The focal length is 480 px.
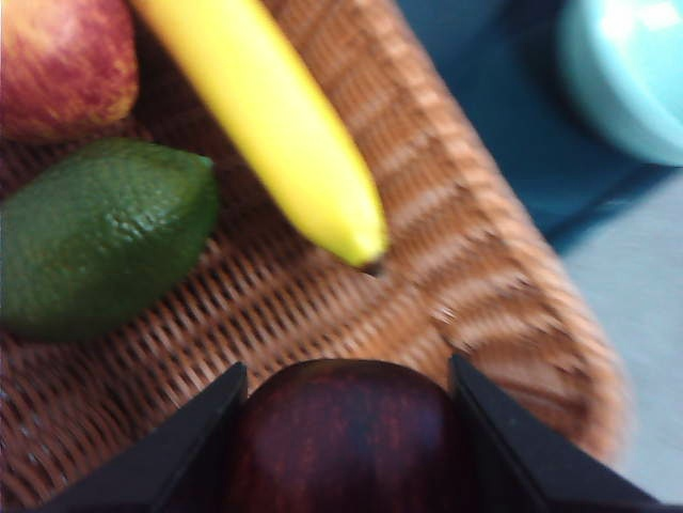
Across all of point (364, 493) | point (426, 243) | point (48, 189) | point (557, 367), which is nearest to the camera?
point (364, 493)

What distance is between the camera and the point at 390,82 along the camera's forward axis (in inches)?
7.01

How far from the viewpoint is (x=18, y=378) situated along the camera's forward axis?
169mm

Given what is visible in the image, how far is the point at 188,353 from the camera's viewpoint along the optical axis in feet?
0.653

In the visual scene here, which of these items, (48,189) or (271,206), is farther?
(271,206)

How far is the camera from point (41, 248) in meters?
0.146

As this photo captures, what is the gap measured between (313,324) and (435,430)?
12.2 centimetres

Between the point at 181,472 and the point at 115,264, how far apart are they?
9.2 cm

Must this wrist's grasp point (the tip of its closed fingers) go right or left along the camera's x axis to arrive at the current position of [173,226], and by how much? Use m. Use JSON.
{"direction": "left", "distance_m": 0.060}

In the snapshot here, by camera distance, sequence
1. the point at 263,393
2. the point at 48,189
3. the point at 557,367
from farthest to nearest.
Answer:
1. the point at 557,367
2. the point at 48,189
3. the point at 263,393

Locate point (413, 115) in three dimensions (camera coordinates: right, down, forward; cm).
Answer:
(2.3, -5.2, 17.8)

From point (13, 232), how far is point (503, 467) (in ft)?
0.488

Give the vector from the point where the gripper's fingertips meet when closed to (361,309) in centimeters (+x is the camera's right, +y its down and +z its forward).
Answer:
(0.4, -0.7, 9.0)

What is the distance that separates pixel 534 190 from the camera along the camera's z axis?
24.1 cm

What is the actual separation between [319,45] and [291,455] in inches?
6.34

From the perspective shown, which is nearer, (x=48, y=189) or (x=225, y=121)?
(x=48, y=189)

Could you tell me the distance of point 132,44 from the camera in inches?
6.62

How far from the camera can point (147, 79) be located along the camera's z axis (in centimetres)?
20.3

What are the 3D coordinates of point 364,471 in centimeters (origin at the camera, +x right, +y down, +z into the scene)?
(0.2, 3.6, 8.1)

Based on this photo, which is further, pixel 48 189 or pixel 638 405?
pixel 638 405

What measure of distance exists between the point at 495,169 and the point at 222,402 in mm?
185

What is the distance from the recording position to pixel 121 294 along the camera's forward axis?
0.160 metres

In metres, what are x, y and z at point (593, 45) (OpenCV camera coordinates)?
(0.122, -0.105, 0.242)

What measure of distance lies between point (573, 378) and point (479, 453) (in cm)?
9.5

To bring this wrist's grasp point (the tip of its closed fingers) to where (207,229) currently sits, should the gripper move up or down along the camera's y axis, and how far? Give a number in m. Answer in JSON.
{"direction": "up", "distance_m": 0.040}

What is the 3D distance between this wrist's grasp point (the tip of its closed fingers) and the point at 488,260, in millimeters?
82

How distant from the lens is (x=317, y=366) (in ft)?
0.331
